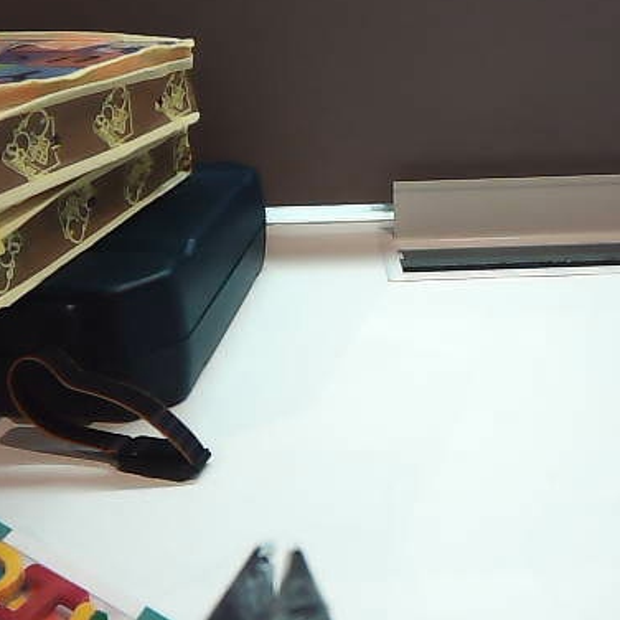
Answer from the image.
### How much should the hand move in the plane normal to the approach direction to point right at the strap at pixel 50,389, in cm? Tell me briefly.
You'd move 16.2 centimeters to the left and 18.1 centimeters down.

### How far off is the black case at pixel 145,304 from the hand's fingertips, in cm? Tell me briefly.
Distance from the fingertips to the black case: 34.9 centimeters.

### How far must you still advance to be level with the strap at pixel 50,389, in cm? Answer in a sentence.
The axial distance from the jaws to the strap at pixel 50,389 is 27.6 centimeters.

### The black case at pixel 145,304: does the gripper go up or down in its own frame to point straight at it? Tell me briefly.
Move down.

